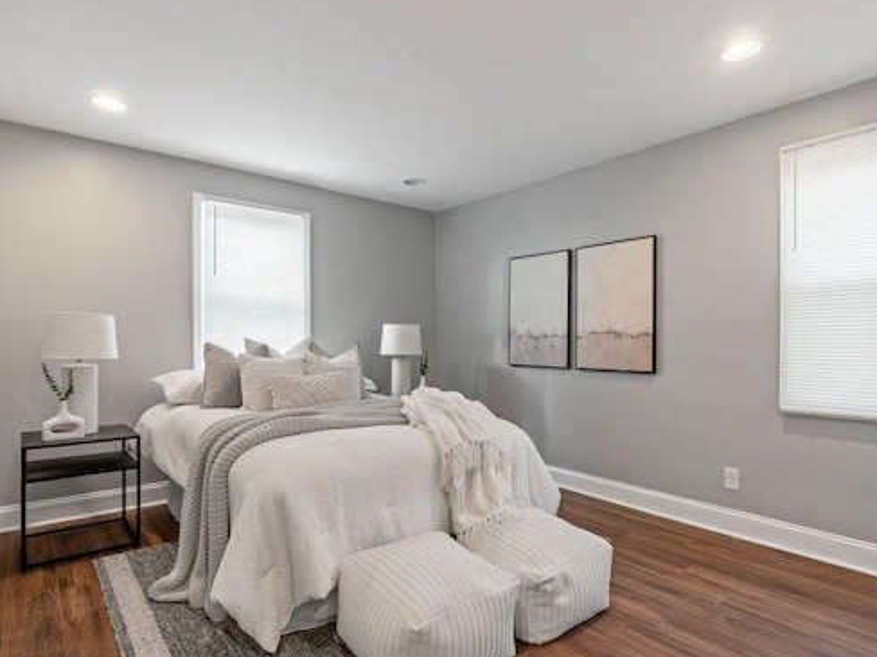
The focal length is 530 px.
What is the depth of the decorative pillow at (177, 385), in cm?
354.9
